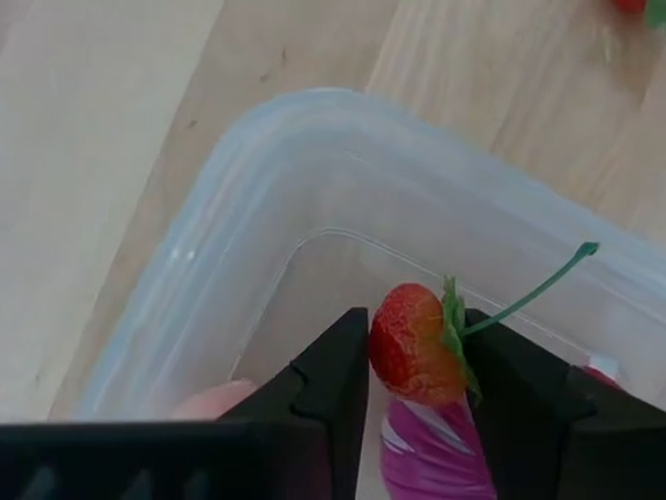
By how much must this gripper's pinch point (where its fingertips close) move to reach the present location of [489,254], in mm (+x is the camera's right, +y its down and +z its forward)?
(31, -18, 38)

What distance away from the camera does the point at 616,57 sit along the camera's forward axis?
0.15 m

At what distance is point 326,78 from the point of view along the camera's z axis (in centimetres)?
14.2

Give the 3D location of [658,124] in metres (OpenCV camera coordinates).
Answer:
(0.119, -0.046, 0.152)

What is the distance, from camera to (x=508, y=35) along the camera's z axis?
5.79 inches

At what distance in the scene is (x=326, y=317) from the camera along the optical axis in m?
0.14

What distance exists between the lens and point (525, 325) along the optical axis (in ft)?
0.48

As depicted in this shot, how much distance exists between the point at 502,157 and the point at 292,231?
0.244ft

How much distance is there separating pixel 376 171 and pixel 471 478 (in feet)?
0.31

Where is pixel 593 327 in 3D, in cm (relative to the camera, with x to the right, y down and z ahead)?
(9.2, 2.7, 14.9)

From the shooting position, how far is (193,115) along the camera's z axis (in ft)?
0.46

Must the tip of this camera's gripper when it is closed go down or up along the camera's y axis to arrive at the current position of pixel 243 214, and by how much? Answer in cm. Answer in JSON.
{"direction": "up", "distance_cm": 3.1}

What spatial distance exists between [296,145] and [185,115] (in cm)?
3.3

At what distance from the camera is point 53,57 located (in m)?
0.14

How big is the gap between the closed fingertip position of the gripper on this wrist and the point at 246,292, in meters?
0.06

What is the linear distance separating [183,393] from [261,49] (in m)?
0.11

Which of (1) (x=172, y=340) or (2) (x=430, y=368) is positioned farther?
(1) (x=172, y=340)

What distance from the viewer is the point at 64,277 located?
0.14 metres

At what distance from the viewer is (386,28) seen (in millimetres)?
143

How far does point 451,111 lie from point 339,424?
11.3cm

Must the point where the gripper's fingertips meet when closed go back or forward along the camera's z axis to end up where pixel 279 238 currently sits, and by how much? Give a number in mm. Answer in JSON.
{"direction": "forward", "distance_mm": 32}

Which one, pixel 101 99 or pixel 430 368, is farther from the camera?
pixel 101 99

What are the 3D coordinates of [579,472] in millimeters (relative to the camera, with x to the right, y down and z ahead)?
(31, 28, 52)

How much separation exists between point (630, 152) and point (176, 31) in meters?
0.16
